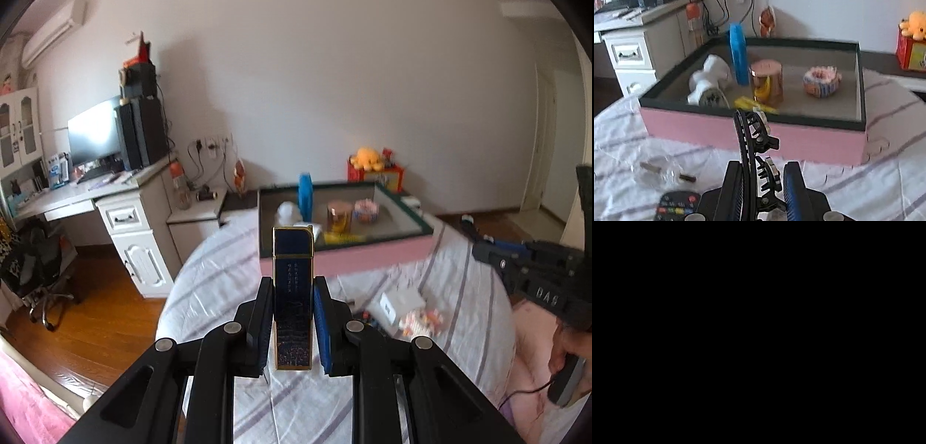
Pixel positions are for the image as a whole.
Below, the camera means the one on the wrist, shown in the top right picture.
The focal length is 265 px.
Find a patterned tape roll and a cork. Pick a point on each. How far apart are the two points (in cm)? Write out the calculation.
Patterned tape roll: pixel (821, 80), depth ~ 37.8 cm
Cork: pixel (687, 178), depth ~ 26.2 cm
Offset in the image plane ~ 19.9 cm
Depth offset = 37.8 - 26.2 = 11.6 cm
Total distance = sqrt(offset in the image plane**2 + depth offset**2) = sqrt(19.9**2 + 11.6**2) = 23.0 cm
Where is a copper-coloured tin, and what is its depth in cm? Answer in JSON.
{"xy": [766, 75], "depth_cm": 35.0}
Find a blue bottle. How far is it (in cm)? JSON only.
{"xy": [738, 55], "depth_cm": 40.2}
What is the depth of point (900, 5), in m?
1.134
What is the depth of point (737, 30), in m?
0.384
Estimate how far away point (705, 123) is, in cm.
29.7
